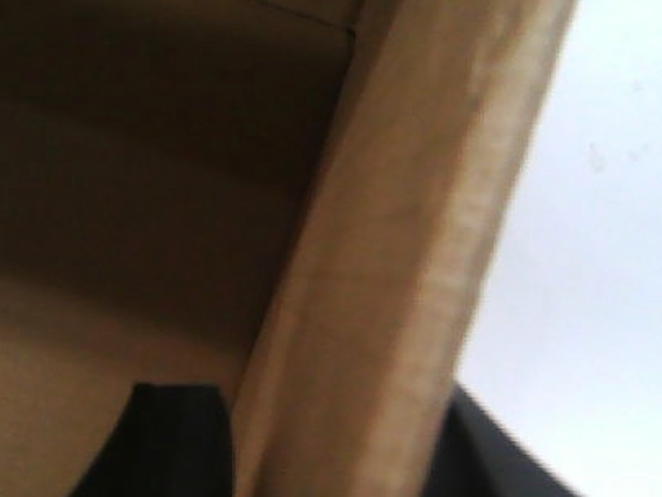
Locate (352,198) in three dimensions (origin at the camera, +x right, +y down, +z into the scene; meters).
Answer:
(0.003, -0.008, 0.129)

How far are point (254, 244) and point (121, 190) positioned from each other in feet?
0.181

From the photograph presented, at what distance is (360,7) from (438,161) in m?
0.243

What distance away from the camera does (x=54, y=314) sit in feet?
1.000

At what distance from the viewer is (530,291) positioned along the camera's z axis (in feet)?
1.120

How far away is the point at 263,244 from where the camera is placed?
12.24 inches

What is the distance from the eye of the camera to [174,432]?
0.310 feet

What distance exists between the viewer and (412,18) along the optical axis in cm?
13.9

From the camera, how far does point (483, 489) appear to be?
79mm

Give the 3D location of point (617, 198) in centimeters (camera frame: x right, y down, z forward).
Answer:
(11.7, -2.1, 34.7)

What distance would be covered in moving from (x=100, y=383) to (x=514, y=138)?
0.869ft

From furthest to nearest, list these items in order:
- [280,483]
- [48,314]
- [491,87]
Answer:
[48,314]
[280,483]
[491,87]

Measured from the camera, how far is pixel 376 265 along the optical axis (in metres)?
0.085

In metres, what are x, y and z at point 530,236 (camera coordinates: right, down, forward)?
(0.081, -0.005, 0.342)

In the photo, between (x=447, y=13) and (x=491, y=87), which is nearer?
(x=491, y=87)

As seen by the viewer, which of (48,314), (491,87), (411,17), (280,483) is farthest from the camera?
(48,314)

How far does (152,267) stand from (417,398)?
0.253 m

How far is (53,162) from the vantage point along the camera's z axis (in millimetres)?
309

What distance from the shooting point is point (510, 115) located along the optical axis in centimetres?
6.7

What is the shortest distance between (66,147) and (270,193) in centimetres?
8.1

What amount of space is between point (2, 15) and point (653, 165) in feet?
0.881

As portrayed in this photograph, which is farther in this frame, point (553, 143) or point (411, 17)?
point (553, 143)

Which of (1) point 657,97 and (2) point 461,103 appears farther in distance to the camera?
(1) point 657,97
